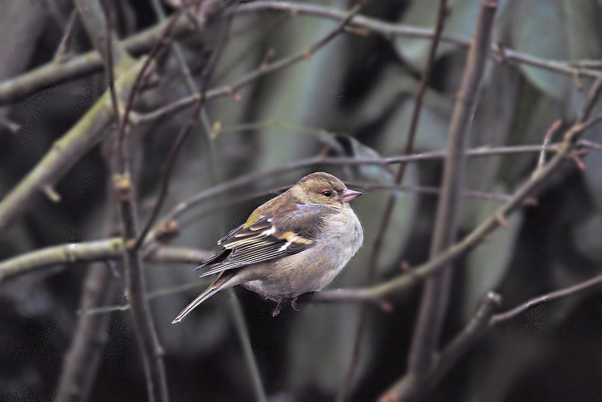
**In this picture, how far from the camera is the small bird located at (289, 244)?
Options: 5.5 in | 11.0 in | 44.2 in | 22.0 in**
22.0 in

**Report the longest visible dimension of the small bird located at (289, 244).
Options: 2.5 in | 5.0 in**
5.0 in

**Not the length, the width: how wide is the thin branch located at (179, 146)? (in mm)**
6 mm

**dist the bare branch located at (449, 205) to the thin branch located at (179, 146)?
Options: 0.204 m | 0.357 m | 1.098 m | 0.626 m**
0.204 m

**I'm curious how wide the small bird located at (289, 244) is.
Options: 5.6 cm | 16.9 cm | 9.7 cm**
5.6 cm

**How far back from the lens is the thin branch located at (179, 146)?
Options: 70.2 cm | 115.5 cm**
70.2 cm

